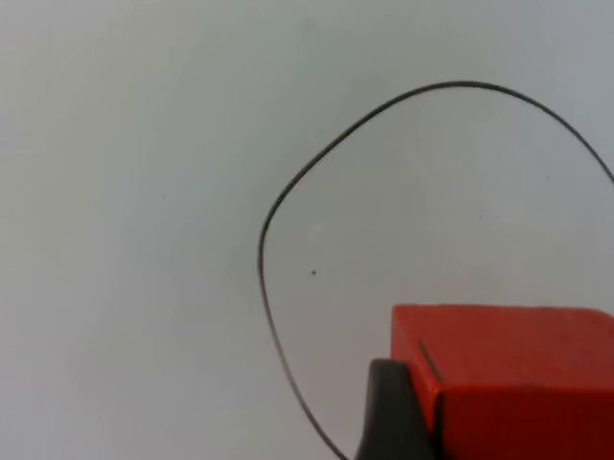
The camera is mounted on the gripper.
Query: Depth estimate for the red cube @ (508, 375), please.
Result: 0.105 m
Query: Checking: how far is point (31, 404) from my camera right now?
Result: 0.170 m
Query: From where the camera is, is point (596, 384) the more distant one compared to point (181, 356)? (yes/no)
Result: no
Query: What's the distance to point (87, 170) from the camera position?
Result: 0.170 m
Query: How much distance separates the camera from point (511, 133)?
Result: 0.166 m
